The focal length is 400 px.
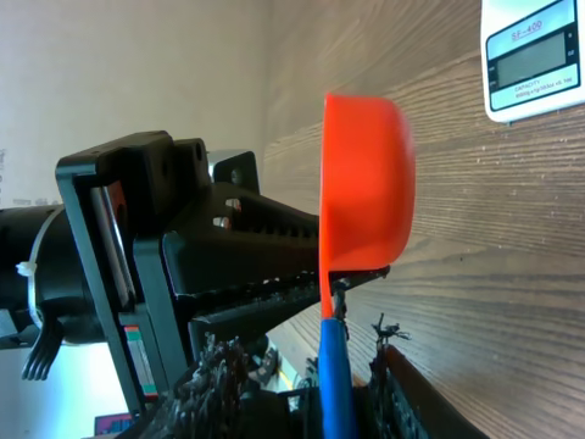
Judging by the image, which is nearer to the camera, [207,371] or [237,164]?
[207,371]

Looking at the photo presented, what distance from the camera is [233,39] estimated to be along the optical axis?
0.912 meters

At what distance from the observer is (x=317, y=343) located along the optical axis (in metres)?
0.597

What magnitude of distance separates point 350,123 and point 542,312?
0.221m

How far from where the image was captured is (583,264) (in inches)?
9.10

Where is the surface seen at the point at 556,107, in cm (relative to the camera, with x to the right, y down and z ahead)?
(16.7, -7.1, 24.1)

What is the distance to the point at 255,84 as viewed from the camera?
0.948 meters

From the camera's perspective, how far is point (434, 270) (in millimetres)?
358

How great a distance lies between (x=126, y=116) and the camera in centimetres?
83.7

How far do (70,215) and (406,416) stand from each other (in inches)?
4.22

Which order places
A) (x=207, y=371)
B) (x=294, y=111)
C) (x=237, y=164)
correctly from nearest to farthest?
1. (x=207, y=371)
2. (x=237, y=164)
3. (x=294, y=111)

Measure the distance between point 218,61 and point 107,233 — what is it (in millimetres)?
867

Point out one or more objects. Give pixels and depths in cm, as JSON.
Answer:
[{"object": "red-orange round plastic scoop", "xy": [369, 171], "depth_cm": 11.5}]

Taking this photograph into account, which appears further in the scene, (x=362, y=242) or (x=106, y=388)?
(x=106, y=388)

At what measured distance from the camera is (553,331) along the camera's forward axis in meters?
0.247

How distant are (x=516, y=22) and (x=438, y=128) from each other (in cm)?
11.6

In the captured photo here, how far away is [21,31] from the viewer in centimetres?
75.5

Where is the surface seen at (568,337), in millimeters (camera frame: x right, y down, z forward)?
(172, 73, 237)
